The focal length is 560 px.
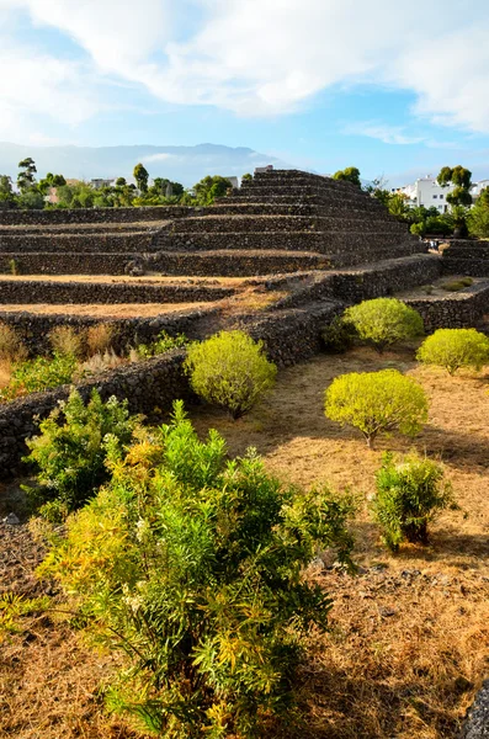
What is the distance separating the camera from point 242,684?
2629mm

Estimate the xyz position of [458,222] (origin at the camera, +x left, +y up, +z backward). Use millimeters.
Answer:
(-15856, 10889, -41375)

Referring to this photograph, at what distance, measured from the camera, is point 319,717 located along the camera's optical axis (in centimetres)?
326

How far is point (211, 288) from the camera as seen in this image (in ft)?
57.2

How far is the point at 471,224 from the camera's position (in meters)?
39.6

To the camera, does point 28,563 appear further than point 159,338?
No

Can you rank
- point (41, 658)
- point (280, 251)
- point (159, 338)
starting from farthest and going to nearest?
1. point (280, 251)
2. point (159, 338)
3. point (41, 658)

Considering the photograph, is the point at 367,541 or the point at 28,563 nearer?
the point at 28,563

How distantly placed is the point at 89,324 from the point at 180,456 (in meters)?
11.9

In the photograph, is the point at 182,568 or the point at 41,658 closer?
the point at 182,568

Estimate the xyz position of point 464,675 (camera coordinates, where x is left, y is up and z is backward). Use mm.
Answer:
(-1423, -1975, -3609)

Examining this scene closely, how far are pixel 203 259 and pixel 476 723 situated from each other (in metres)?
20.4

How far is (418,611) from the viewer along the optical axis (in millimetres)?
4324

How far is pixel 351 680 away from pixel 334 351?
36.5 feet

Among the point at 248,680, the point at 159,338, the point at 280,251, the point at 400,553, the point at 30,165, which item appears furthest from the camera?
the point at 30,165

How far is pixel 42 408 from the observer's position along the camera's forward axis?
7426 mm

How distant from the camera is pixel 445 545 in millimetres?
5566

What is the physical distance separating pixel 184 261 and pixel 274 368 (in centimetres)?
1413

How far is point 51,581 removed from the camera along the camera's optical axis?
4.34 metres

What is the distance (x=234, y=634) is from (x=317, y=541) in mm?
958

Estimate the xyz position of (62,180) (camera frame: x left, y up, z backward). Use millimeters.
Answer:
(20097, 20844, -61656)

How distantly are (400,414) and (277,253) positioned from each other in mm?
14698

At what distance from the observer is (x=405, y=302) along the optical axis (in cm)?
1670
